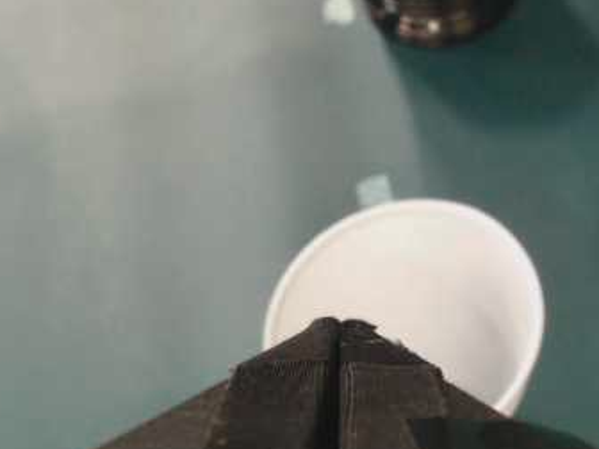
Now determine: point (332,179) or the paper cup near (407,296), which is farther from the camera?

point (332,179)

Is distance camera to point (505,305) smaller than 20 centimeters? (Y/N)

N

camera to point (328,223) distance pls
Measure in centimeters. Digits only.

41.8

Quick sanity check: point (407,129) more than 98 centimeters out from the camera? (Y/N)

N

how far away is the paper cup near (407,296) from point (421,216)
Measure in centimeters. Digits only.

3.5

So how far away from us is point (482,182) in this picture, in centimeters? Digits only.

41.0

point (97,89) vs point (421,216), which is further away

point (97,89)

